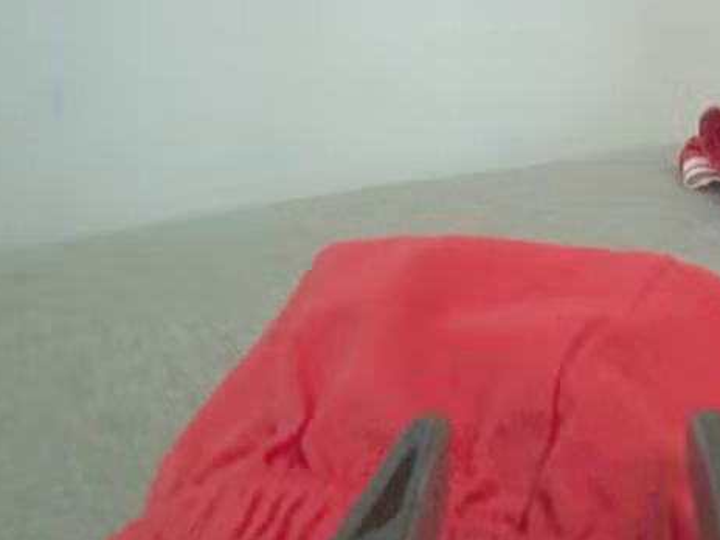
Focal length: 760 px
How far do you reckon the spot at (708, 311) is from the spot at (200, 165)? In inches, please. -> The distance is about 16 inches.
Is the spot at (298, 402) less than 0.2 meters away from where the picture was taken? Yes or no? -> Yes.
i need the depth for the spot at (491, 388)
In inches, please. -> 5 inches, roughly.
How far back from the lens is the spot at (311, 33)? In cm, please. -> I'd say 51 centimeters.
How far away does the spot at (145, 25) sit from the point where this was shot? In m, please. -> It's 0.47 meters away.
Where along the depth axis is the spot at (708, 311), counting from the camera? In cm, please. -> About 15 centimeters from the camera.
